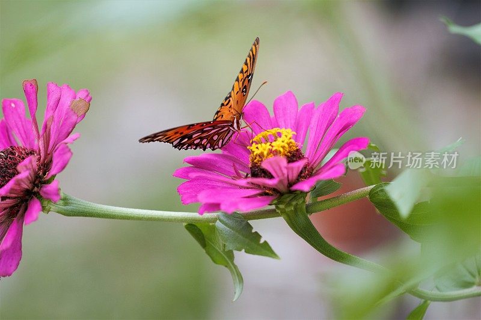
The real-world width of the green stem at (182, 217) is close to 0.3 cm.
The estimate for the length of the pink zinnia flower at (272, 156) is 7.5 cm.
